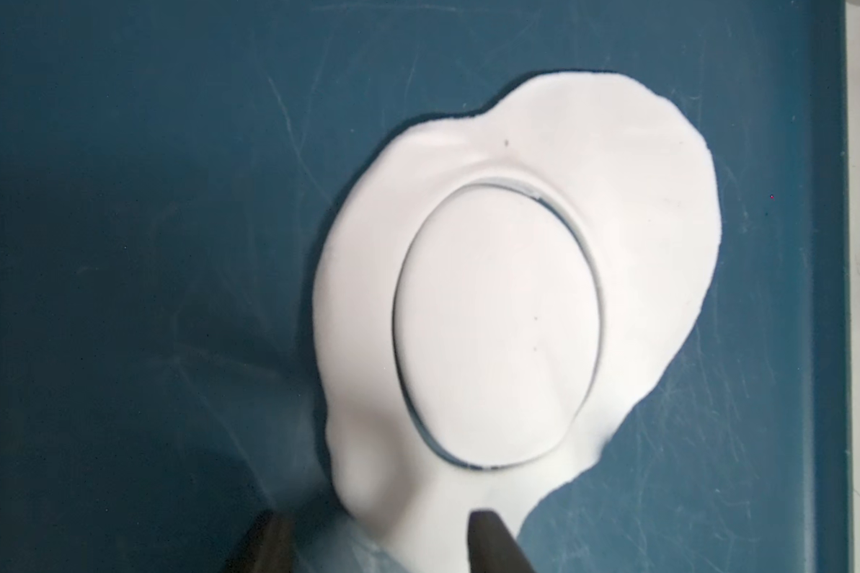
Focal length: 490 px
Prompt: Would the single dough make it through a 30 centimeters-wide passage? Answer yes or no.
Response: Yes.

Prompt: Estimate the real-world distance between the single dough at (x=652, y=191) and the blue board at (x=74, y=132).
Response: 14.4 centimeters.

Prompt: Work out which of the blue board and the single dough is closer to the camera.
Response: The blue board.

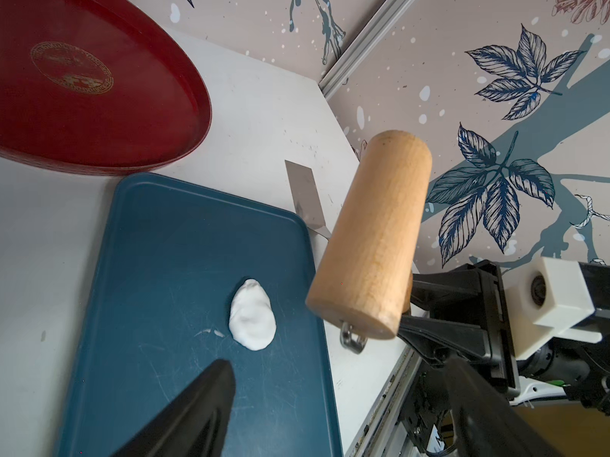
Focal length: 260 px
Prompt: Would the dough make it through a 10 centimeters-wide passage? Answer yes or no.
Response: Yes.

